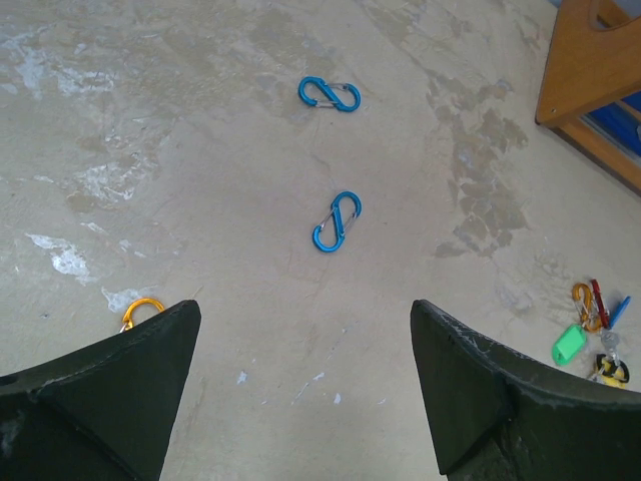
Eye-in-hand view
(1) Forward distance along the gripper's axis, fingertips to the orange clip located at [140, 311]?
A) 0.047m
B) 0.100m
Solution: A)
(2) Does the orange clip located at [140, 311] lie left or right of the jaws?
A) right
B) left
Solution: B)
